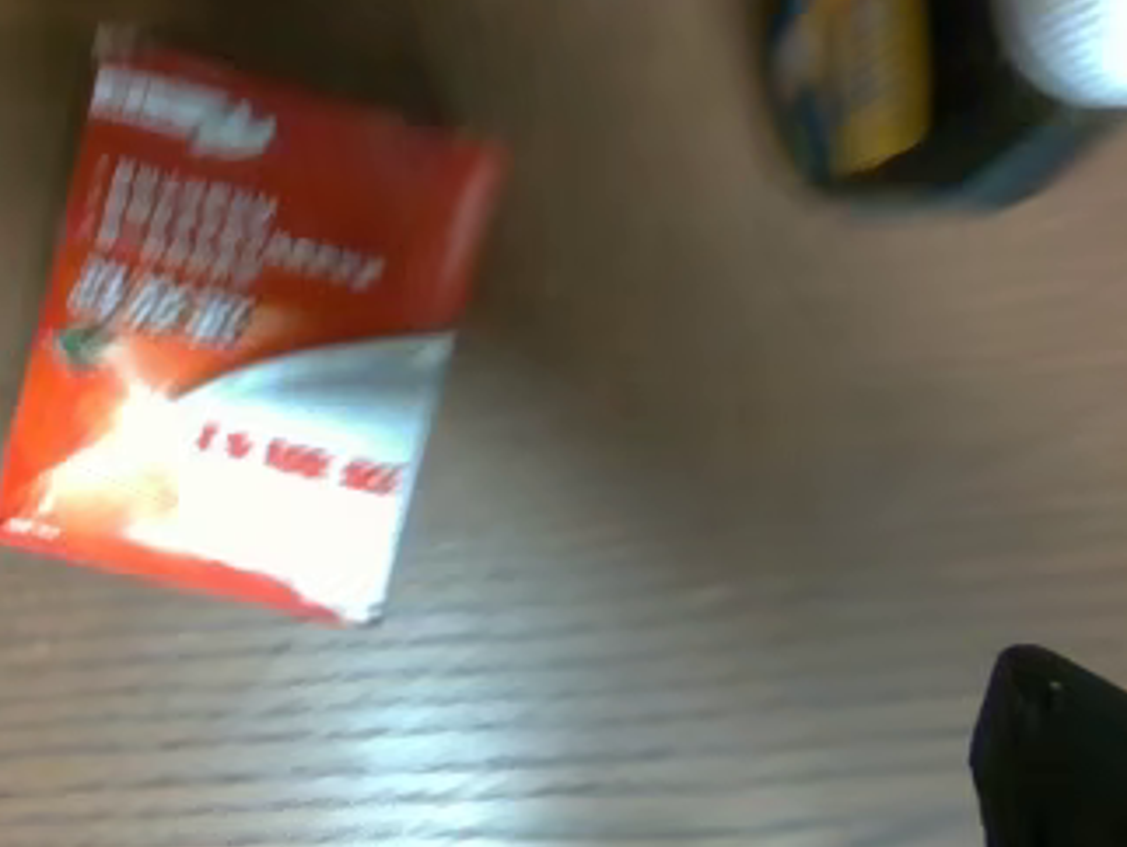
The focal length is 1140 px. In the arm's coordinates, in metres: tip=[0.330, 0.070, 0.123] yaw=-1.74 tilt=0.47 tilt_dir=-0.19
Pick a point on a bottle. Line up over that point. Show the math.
Bottle: pixel (1013, 12)
Spot straight below the gripper: (395, 513)
Gap right in the picture ≈ 0.074 m
Gap up in the picture ≈ 0.071 m
Picture right, in the arm's axes = (cos(yaw), sin(yaw)) = (cos(-1.74), sin(-1.74)) = (-0.168, -0.986)
Picture up, in the arm's axes = (-sin(yaw), cos(yaw)) = (0.986, -0.168)
Move = gap right · picture right + gap up · picture up = 0.074 · (-0.168, -0.986) + 0.071 · (0.986, -0.168) = (0.058, -0.085) m
New position = tip + move = (0.330, 0.070) + (0.058, -0.085) = (0.388, -0.015) m
Length of the move = √(0.058² + (-0.085)²) = 0.103 m
Lined up to begin with (within 0.02 m)? 0.103 ≥ 0.02, so no
